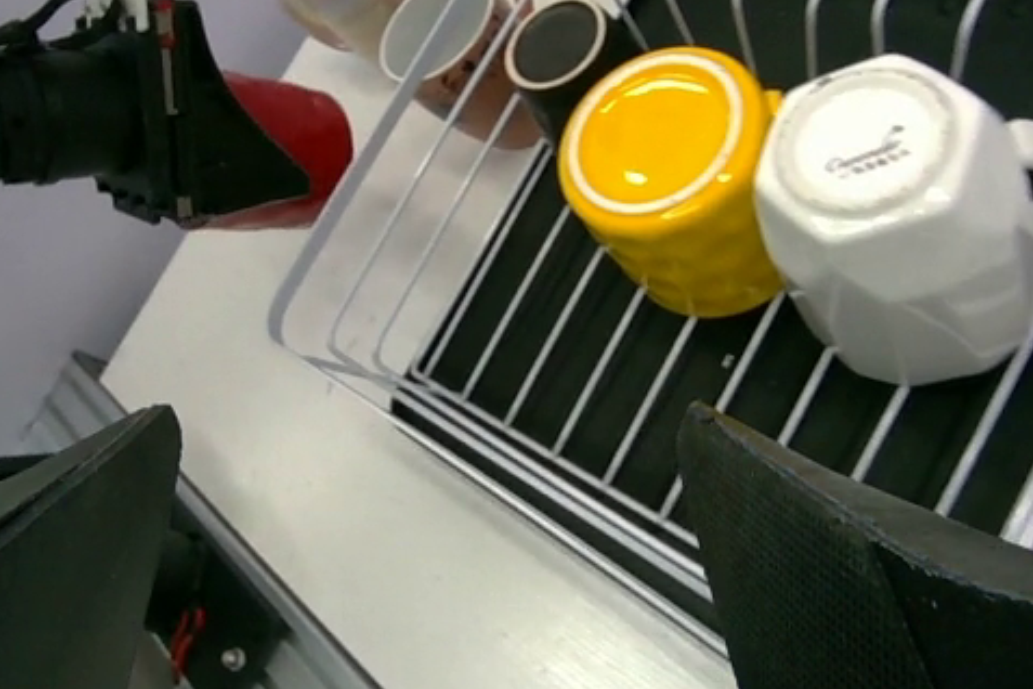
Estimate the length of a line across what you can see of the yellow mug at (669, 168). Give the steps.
Actual span ≈ 10.8 cm
Opposite edges: (668, 48), (671, 308)
Span in the image = sqrt((671 - 668)^2 + (308 - 48)^2) = 260 px
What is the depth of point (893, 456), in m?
0.316
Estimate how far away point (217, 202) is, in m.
0.437
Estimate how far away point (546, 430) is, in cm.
40.1
